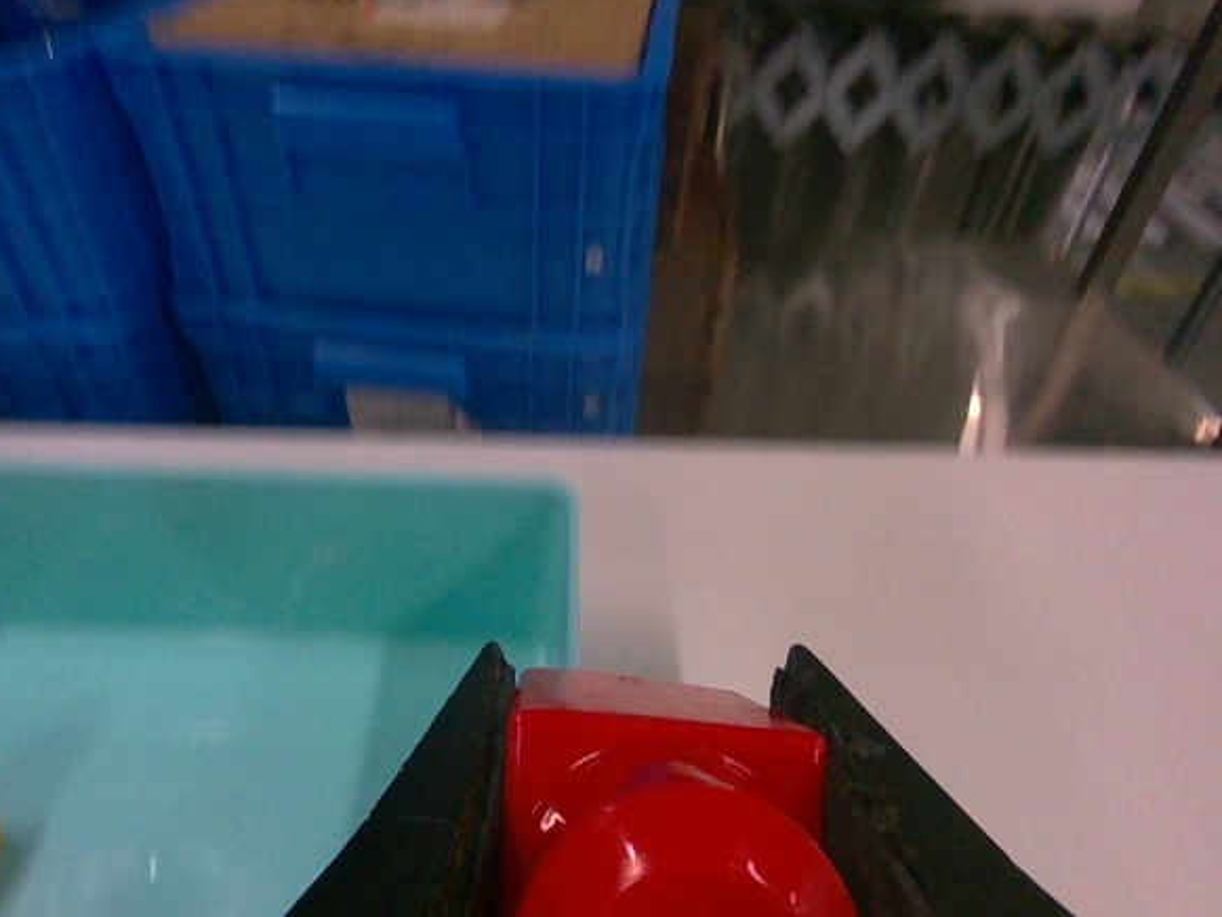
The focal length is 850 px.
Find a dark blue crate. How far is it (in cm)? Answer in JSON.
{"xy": [411, 190], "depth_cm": 49.6}
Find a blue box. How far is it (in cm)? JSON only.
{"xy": [17, 211], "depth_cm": 48.9}
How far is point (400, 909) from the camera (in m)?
0.060
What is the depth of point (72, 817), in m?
0.339
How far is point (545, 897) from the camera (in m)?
0.065
